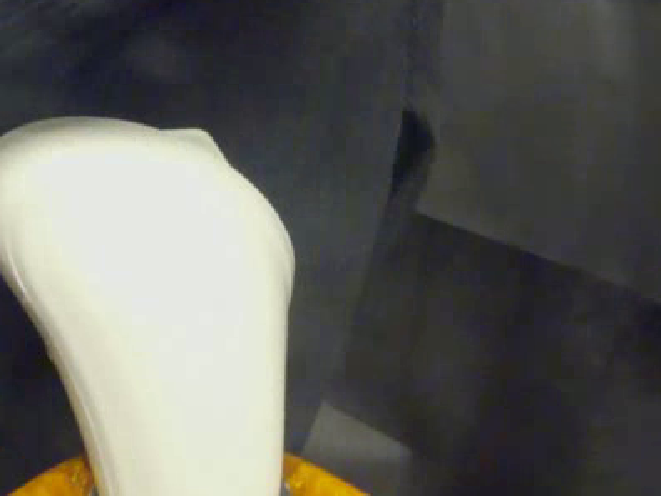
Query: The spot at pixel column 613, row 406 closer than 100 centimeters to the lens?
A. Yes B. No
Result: A
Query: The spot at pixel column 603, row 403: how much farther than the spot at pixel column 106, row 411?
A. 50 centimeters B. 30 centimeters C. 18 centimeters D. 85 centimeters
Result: A
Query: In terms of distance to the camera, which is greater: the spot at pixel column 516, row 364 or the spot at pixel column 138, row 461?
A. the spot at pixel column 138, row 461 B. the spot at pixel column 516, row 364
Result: B
